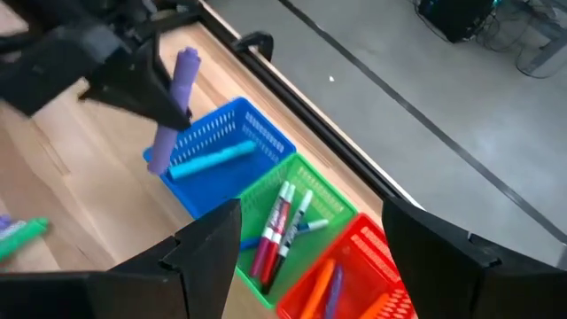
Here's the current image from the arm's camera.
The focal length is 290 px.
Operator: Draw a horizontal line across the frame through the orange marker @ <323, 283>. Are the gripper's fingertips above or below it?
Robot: above
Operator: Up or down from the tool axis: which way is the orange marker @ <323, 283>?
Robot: down
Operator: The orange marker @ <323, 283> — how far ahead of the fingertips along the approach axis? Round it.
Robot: 17 cm
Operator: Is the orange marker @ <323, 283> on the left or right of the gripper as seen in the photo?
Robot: right
